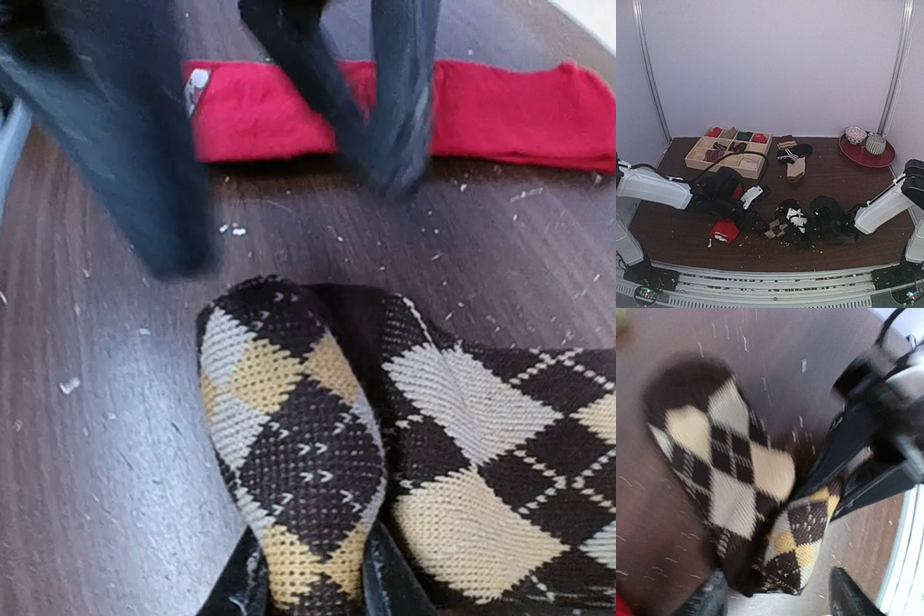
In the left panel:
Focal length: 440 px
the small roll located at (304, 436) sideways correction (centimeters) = left by 0.3
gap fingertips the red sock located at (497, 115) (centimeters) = 18.7
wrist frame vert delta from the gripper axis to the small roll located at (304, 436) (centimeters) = up by 3.4
